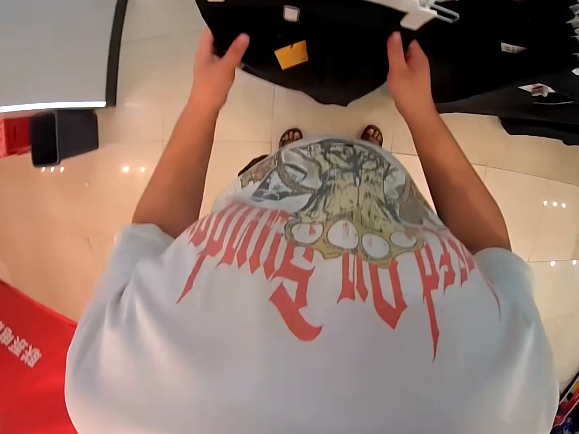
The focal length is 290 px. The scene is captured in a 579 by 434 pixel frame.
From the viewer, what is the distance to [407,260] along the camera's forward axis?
0.20m

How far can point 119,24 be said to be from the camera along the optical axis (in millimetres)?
1156

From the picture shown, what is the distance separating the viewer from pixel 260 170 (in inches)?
13.88

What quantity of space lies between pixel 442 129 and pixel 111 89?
1718 millimetres

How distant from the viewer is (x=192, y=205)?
16.09 inches

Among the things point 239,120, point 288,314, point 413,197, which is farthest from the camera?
point 239,120

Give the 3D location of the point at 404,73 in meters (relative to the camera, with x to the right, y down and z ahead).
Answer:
(0.152, -0.189, 0.319)

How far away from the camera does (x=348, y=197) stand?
0.836 feet

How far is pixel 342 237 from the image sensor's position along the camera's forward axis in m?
0.21

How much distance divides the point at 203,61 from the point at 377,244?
33.6 cm

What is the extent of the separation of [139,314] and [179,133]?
0.28 metres

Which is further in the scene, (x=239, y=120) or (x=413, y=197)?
(x=239, y=120)

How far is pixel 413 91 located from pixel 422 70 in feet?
0.12

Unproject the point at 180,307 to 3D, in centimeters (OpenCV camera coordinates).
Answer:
(-7.1, 5.9, 16.9)

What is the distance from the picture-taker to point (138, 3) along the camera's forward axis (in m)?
1.52

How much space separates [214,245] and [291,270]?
6.6 cm

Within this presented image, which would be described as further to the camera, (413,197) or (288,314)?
(413,197)

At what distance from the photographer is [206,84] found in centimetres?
35.7

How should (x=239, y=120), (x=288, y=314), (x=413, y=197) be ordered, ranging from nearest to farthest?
(x=288, y=314) < (x=413, y=197) < (x=239, y=120)

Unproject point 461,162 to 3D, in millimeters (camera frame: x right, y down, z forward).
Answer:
(230, -72, 324)

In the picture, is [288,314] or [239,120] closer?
[288,314]

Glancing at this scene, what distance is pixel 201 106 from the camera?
0.37 metres

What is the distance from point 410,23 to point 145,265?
1.227 ft
